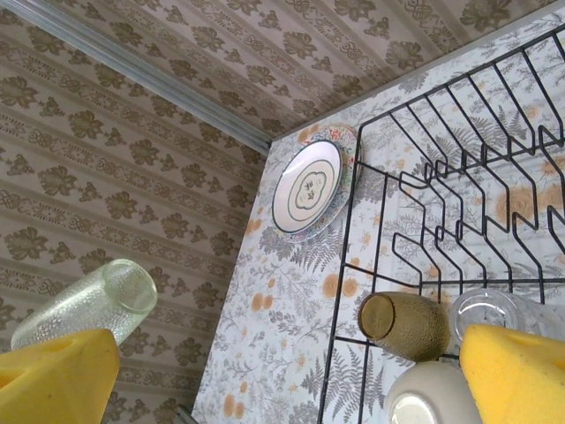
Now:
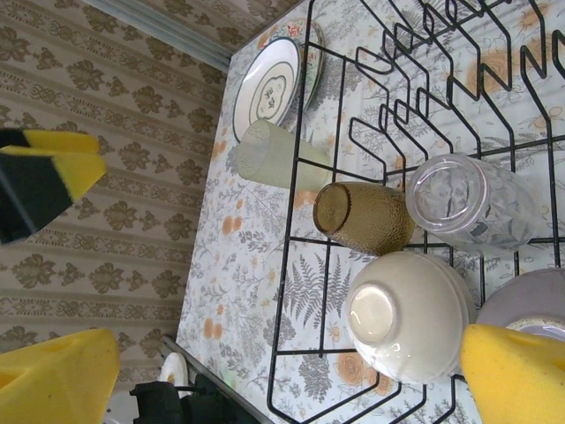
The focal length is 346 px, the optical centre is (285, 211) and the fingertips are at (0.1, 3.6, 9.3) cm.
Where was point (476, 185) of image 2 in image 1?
[512, 321]
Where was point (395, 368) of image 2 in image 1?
out of view
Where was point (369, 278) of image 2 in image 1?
[410, 387]
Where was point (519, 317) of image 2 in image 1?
out of view
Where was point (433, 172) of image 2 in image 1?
[473, 305]
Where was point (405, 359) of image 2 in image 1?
out of view
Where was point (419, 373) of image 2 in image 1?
out of view
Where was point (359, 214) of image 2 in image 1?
[402, 325]
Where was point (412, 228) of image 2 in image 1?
[448, 339]
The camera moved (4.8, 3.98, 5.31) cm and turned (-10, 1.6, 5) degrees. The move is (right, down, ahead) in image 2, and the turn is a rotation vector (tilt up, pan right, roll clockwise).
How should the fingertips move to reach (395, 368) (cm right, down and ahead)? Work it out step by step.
Same point in image 1: out of view, so can't triangulate
Estimated depth ≈ 26.9 cm
Right of the camera = (x - centre x) · depth / focal length = (395 - 285) · 26.9 / 346 = 8.6 cm
Down from the camera = (y - centre y) · depth / focal length = (368 - 211) · 26.9 / 346 = 12.2 cm
From the fingertips = (right, down, depth) - fingertips = (8.6, 12.2, 26.9) - (0.1, 3.6, 9.3) = (8.5, 8.6, 17.6) cm
Between the fingers? no
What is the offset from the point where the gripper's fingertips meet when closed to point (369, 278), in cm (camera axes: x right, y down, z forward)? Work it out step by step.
Same point in image 1: (410, 387)
Lens distortion: small
With the camera's turn undone = (410, 387) rotated by (10, -1.6, -5) degrees = (403, 305)
Disparity in x = 403 - 369 = 34 px
Pixels from centre = 403 - 285 = 118 px
Depth = (focal length · move right - pixels from centre · move ahead) / disparity = (346 · 4.8 - 118 · 5.31) / 34 = (1660.8 - 626.58) / 34 = 1034.22 / 34 = 30.4 cm
Right of the camera = (x - centre x) · depth / focal length = (369 - 285) · 30.4 / 346 = 7.4 cm
Down from the camera = (y - centre y) · depth / focal length = (278 - 211) · 30.4 / 346 = 5.9 cm
From the fingertips = (right, down, depth) - fingertips = (7.4, 5.9, 30.4) - (0.1, 3.6, 9.3) = (7.3, 2.3, 21.1) cm
Between the fingers? no
